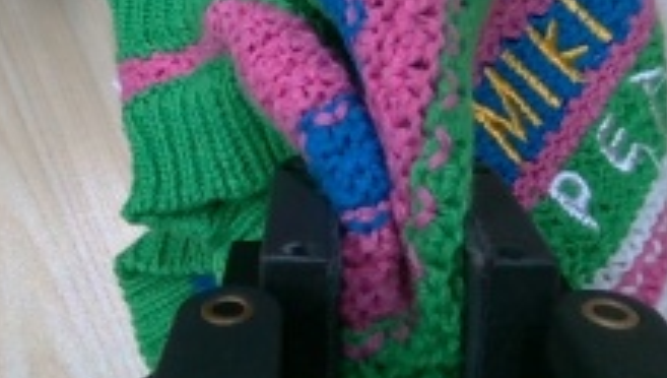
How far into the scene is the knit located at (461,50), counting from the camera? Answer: around 8.7 centimetres
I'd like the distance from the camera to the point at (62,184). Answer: around 16.6 centimetres
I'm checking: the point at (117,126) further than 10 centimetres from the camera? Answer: yes
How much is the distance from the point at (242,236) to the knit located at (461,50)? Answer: around 4.8 centimetres
